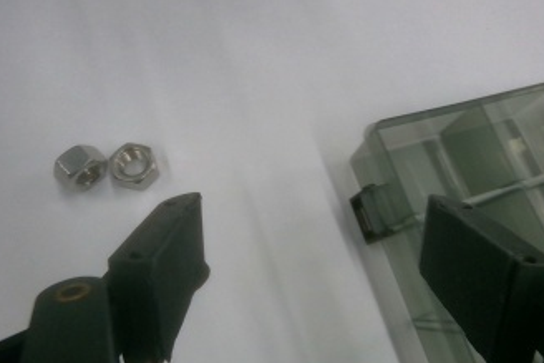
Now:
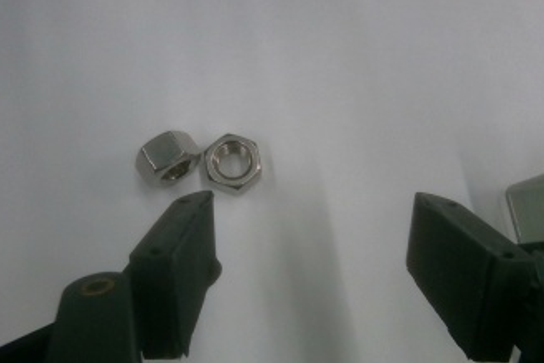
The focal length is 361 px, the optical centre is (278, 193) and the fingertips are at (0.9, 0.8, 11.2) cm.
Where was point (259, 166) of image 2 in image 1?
[154, 165]
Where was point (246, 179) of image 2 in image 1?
[144, 175]
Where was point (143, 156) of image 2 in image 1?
[59, 167]
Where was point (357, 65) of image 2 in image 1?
[227, 81]
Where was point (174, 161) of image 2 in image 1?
[84, 167]
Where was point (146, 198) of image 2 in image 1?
[68, 202]
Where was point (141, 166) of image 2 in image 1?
[59, 175]
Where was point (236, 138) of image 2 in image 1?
[133, 145]
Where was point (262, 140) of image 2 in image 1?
[156, 144]
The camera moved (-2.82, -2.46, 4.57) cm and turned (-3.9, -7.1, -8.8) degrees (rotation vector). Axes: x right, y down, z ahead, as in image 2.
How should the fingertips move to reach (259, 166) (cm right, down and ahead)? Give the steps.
Match in image 1: (154, 165)
Lens distortion: small
Corrected for the turn = (154, 165) rotated by (3.9, 7.1, 8.8) degrees = (209, 127)
Shift in x = 209 - 259 = -50 px
Pixels from centre = 209 - 278 = -69 px
Depth = (focal length * move right - pixels from centre * move ahead) / shift = (361 * (-2.82) - (-69) * 4.57) / (-50) = (-1018.02 - (-315.33)) / (-50) = -702.69 / (-50) = 14.1 cm
Right of the camera = (x - centre x) * depth / focal length = (259 - 278) * 14.1 / 361 = -0.7 cm
Down from the camera = (y - centre y) * depth / focal length = (166 - 193) * 14.1 / 361 = -1.1 cm
Offset = (right, down, depth) - fingertips = (-0.7, -1.1, 14.1) - (0.9, 0.8, 11.2) = (-1.6, -1.9, 2.9) cm
Would the fingertips close on that exact spot? no
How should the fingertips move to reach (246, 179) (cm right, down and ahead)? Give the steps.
Match in image 1: (144, 175)
Lens distortion: small
Corrected for the turn = (144, 175) rotated by (3.9, 7.1, 8.8) degrees = (198, 135)
Shift in x = 198 - 246 = -48 px
Pixels from centre = 198 - 278 = -80 px
Depth = (focal length * move right - pixels from centre * move ahead) / shift = (361 * (-2.82) - (-80) * 4.57) / (-48) = (-1018.02 - (-365.6)) / (-48) = -652.42 / (-48) = 13.6 cm
Right of the camera = (x - centre x) * depth / focal length = (246 - 278) * 13.6 / 361 = -1.2 cm
Down from the camera = (y - centre y) * depth / focal length = (179 - 193) * 13.6 / 361 = -0.5 cm
Offset = (right, down, depth) - fingertips = (-1.2, -0.5, 13.6) - (0.9, 0.8, 11.2) = (-2.1, -1.3, 2.4) cm
Would the fingertips close on that exact spot? no
